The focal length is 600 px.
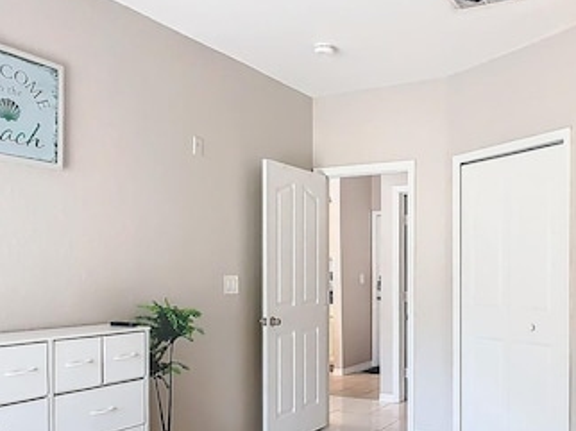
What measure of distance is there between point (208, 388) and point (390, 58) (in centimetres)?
248

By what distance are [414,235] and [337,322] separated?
10.3ft

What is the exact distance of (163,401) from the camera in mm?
3579

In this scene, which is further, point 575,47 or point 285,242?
point 285,242

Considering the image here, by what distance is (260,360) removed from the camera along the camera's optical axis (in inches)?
170

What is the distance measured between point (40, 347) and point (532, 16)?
2.98 meters

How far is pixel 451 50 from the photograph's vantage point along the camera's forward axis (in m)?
3.88

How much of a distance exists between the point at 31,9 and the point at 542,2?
2.50 m

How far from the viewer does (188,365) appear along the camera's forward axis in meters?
3.76

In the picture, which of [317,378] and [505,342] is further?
[317,378]

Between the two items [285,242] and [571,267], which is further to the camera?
[285,242]

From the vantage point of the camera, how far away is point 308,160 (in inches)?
196

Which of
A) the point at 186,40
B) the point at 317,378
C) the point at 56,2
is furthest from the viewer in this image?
the point at 317,378

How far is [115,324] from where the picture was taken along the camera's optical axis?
3.14m

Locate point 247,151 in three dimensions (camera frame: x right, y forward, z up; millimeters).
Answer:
(-251, 4359, 429)

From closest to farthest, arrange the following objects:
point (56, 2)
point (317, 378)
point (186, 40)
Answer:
point (56, 2), point (186, 40), point (317, 378)

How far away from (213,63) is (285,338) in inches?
75.2

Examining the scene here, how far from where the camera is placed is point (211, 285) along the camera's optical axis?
3977 millimetres

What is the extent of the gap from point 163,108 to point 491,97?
2.08 metres

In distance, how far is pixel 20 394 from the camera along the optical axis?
2.49m

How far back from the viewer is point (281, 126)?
4705mm

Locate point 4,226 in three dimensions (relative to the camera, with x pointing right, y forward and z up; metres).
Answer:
(-1.22, 2.92, -0.07)

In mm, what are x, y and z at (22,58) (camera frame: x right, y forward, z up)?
(-1141, 3021, 673)
